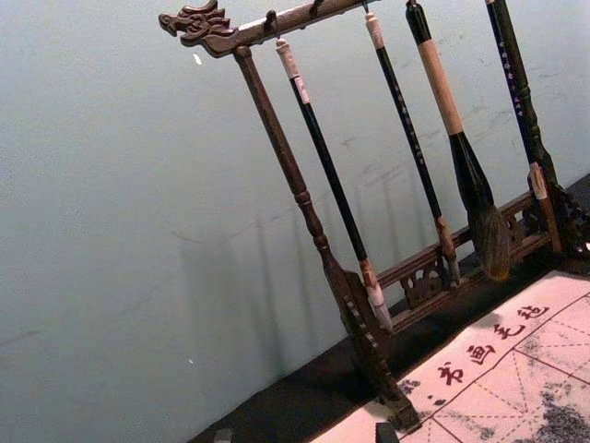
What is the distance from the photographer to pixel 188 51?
35.0cm

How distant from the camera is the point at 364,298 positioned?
0.292 m

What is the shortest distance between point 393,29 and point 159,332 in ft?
1.365

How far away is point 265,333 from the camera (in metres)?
0.385

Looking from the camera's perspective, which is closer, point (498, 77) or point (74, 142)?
point (74, 142)

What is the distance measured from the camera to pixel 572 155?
0.514 m

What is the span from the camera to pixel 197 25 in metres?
0.242

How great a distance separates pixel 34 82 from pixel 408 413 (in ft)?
1.322

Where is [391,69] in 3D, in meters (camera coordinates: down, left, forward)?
(-0.122, -0.079, 0.302)

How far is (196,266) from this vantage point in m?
0.363

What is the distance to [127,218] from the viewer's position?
1.119 feet

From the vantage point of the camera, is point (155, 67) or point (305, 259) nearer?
point (155, 67)

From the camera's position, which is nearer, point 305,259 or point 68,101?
point 68,101

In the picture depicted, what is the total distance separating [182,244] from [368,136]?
0.765 feet

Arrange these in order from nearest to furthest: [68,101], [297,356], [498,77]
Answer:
[68,101] → [297,356] → [498,77]

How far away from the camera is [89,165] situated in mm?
329

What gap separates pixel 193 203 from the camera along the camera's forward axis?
1.176 ft

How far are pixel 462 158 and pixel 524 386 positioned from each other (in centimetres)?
17.5

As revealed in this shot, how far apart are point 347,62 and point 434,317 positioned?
0.922 feet

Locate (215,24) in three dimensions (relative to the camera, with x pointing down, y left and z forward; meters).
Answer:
(-0.129, 0.055, 0.244)

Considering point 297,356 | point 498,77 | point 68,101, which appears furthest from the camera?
point 498,77

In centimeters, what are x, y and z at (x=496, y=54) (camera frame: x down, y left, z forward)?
(-20.8, -25.8, 46.4)

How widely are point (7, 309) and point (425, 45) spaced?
415mm
